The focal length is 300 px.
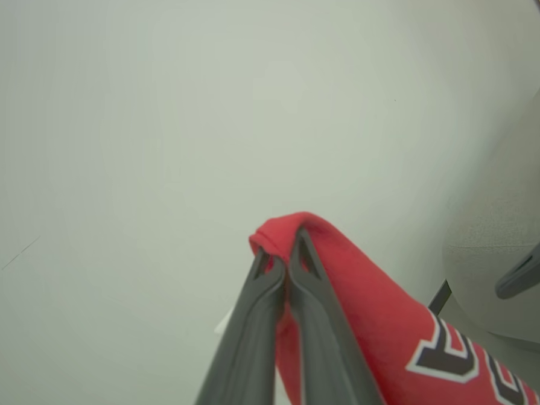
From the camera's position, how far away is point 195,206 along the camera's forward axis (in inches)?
26.60

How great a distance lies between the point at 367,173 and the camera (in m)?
0.855

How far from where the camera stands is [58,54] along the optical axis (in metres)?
0.605

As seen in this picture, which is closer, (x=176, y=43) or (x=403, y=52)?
(x=176, y=43)

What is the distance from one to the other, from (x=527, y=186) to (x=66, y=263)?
909 mm

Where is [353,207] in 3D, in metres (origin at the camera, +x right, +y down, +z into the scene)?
(0.239, 0.015, 0.827)

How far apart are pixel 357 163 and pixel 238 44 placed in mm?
456

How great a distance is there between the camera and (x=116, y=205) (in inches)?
24.39

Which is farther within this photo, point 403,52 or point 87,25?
point 403,52

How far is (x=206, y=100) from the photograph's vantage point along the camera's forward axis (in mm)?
703

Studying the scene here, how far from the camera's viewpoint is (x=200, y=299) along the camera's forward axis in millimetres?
661

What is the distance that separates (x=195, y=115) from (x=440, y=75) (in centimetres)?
88.3

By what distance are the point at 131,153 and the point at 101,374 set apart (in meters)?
0.440

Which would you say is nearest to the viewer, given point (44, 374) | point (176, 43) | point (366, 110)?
point (44, 374)

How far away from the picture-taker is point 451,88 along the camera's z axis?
1.005 metres

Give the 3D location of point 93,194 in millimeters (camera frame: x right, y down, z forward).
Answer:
(-349, -17, 605)

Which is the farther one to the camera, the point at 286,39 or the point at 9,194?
the point at 286,39

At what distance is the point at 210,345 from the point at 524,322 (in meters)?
0.646

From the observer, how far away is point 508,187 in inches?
22.96

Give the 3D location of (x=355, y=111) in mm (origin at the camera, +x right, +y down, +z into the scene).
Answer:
(256, -272, 858)

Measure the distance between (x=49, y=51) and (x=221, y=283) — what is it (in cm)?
60.3

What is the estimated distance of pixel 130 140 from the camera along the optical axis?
2.095 feet

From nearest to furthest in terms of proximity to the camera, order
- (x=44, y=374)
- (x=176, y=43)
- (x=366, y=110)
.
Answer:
(x=44, y=374)
(x=176, y=43)
(x=366, y=110)
